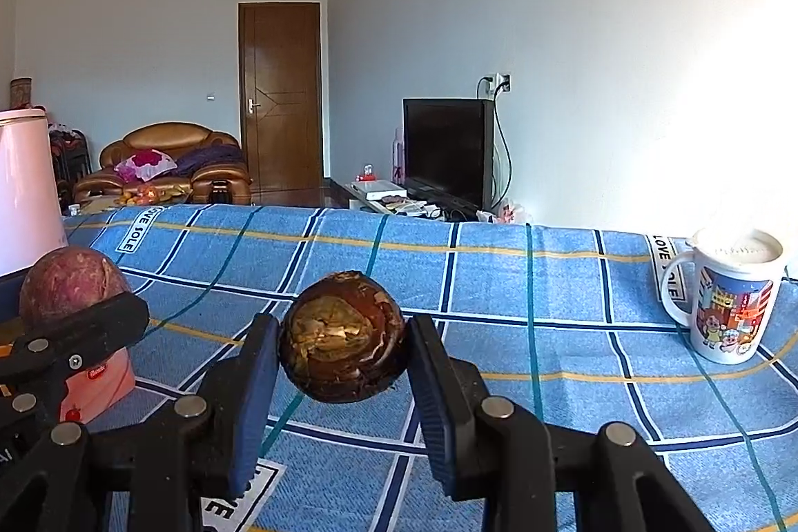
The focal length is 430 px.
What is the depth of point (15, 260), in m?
0.393
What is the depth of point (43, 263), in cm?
13.4
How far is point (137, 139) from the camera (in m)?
3.590
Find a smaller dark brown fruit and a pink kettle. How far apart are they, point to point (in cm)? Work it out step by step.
Smaller dark brown fruit: at (343, 346), depth ≈ 10.6 cm
Pink kettle: at (6, 147), depth ≈ 36.7 cm
Offset across the image ≈ 39.5 cm
Depth offset = 36.7 − 10.6 = 26.1 cm
Distance = √(offset across the image² + depth offset²) = √(39.5² + 26.1²) = 47.3 cm
